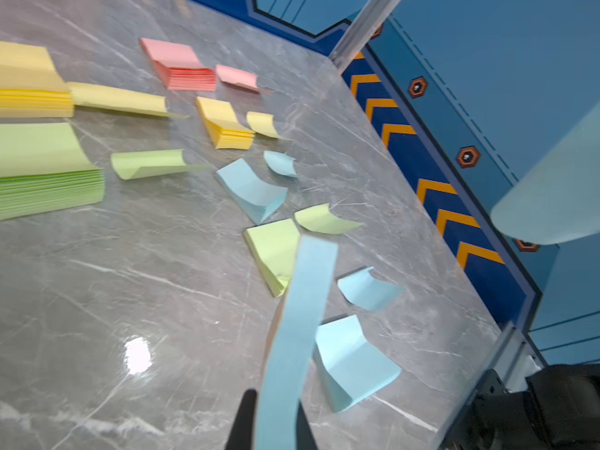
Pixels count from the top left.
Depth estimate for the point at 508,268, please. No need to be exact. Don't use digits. sixty-nine centimetres
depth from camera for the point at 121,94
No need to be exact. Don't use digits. thirty-one centimetres
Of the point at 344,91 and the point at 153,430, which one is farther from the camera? the point at 344,91
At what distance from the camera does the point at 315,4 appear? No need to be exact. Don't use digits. seventy-two centimetres
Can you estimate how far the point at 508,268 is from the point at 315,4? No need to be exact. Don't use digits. sixty-nine centimetres
